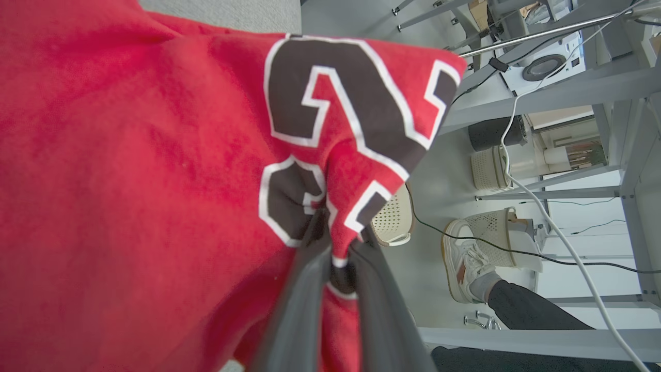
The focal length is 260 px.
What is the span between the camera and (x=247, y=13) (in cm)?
20.8

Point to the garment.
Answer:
(128, 181)

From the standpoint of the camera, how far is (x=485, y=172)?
5.227 ft

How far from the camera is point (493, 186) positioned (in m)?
1.66

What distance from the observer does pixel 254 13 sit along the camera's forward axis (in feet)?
0.71

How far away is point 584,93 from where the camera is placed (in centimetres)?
52.3
